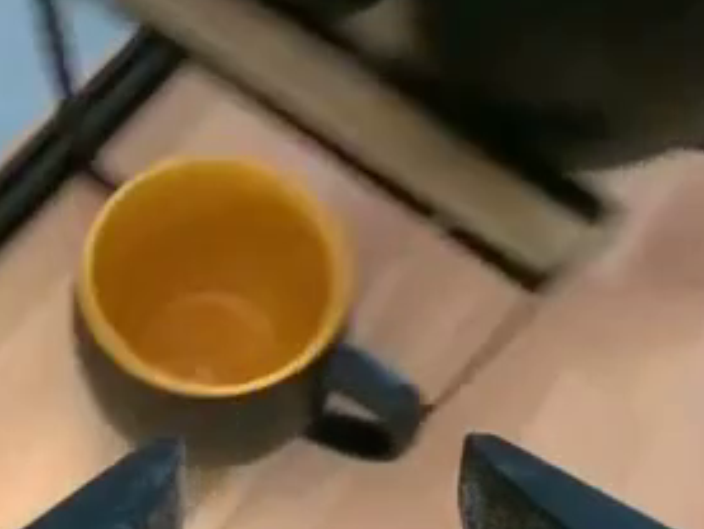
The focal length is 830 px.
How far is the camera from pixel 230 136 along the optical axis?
0.416 metres

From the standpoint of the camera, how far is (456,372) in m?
0.380

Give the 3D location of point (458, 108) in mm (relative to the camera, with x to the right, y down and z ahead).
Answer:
(26, -40, 222)

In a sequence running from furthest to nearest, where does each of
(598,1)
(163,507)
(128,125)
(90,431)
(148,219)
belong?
(128,125), (90,431), (148,219), (598,1), (163,507)

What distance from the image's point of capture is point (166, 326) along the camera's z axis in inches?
12.59

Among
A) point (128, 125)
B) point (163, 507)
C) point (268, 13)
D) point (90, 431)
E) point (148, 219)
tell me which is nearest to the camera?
point (163, 507)

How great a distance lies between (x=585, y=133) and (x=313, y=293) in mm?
111

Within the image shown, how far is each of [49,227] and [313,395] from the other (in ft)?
0.563

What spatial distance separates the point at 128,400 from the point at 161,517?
18.4cm

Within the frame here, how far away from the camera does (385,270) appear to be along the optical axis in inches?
15.62

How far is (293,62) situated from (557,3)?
8.3cm

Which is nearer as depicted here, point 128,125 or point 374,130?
point 374,130

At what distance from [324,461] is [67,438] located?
0.362ft

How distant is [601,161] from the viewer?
21.9cm

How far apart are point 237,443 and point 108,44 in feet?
0.747

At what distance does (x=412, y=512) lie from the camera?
13.70 inches

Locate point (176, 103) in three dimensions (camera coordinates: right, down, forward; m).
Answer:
(-0.091, -0.082, 0.418)

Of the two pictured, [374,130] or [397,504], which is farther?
[397,504]

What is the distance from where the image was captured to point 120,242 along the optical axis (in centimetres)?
27.6

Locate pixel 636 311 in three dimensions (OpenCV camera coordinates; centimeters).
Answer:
(13.3, 2.3, 41.1)

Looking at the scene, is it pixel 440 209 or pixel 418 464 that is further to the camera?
pixel 418 464

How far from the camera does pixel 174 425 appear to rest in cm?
26.4

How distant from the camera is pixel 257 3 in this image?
0.781 ft
